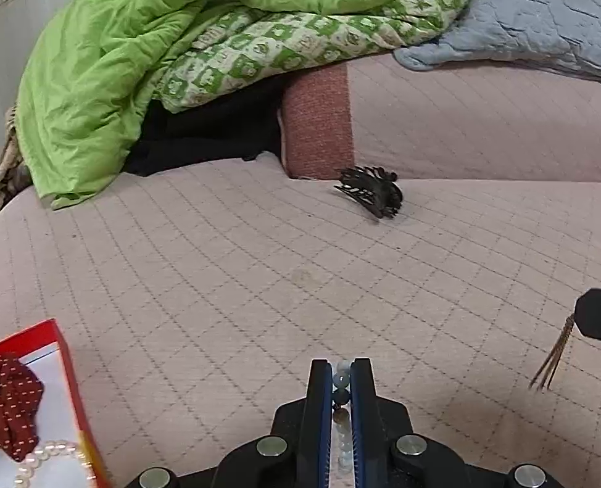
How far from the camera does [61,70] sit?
48.5 cm

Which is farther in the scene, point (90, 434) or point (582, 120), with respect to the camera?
point (582, 120)

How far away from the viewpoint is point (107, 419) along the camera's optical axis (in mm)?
211

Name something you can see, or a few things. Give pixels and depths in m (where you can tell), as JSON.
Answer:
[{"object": "pale bead bracelet", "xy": [340, 392]}, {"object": "green quilt", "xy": [172, 44], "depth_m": 0.541}, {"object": "pink bolster", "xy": [468, 124], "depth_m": 0.523}, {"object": "mattress", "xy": [282, 261], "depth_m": 0.359}, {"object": "red-edged tray", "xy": [35, 347], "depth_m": 0.249}]

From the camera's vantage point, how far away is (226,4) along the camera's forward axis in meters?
0.55

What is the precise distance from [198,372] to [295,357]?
0.07m

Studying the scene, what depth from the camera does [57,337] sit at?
9.49 inches

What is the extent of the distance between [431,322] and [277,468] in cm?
23.1

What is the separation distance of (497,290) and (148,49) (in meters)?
0.57

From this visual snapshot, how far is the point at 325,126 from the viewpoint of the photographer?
0.54 m

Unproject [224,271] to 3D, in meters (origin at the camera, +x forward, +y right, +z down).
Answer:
(0.349, -0.071, 0.025)

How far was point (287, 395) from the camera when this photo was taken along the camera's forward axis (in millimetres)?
228

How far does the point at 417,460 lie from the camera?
0.221 feet

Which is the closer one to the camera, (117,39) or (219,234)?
(219,234)

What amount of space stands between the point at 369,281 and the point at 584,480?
0.770 ft

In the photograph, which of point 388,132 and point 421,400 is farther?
point 388,132

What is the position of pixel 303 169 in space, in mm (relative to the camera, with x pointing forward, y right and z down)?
(576, 4, -113)

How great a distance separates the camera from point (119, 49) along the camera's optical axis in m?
0.48
